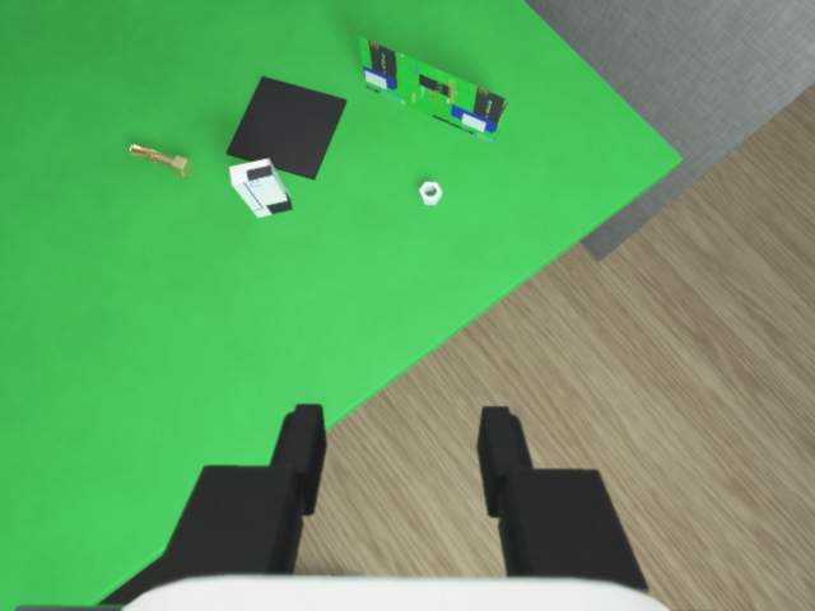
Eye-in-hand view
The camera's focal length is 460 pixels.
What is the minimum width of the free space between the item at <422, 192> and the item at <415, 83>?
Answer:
2.3 inches
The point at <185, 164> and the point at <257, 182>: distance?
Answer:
3.6 inches
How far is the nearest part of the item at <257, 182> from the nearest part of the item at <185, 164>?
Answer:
2.4 inches
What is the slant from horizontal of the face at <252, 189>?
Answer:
90 deg
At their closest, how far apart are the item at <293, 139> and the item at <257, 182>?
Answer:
0.7 inches
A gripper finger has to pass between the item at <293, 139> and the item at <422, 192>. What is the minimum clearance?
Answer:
3.5 inches
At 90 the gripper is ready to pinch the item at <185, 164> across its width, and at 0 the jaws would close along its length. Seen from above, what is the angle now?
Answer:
21 deg
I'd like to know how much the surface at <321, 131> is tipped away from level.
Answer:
0 deg
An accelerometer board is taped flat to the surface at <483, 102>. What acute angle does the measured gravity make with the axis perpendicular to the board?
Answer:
90 deg
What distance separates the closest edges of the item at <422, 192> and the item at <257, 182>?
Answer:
4.2 inches
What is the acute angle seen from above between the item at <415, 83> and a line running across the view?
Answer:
27 deg
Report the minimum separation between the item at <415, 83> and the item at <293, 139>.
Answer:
0.9 inches
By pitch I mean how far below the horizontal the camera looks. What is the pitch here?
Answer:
76 deg
